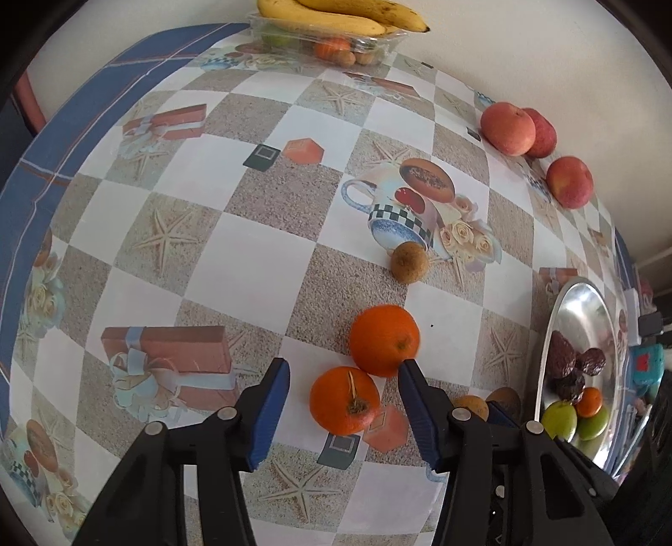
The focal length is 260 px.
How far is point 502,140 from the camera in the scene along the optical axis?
23.3cm

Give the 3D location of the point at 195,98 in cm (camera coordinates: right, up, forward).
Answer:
(-13.7, 17.5, 18.5)

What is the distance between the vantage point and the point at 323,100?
8.21 inches

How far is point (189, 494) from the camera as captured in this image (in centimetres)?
9.7

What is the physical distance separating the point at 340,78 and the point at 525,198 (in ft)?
0.80

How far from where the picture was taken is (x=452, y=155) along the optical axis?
0.22m

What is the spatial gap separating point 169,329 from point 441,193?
0.739 ft

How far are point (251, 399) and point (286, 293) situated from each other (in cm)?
7.9

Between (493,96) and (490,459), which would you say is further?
(493,96)

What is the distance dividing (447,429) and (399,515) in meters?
0.12

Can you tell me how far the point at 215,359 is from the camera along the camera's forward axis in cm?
13.0

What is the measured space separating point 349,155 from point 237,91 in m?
0.14

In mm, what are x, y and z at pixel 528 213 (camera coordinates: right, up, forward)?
(207, 70, 220)

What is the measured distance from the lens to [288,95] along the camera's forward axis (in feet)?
0.67

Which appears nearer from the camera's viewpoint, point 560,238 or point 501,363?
point 501,363

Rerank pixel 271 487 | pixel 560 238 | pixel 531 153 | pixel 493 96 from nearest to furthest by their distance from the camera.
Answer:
pixel 271 487 → pixel 560 238 → pixel 531 153 → pixel 493 96

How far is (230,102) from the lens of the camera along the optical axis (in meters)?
0.19

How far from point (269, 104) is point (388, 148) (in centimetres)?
11.5

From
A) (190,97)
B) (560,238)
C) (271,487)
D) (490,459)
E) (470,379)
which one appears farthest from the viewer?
(560,238)

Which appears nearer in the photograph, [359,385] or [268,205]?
[359,385]

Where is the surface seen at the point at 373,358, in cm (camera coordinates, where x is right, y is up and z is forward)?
(1.9, -4.2, 12.2)

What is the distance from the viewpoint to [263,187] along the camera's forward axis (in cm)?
16.9

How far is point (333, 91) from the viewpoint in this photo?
8.52 inches
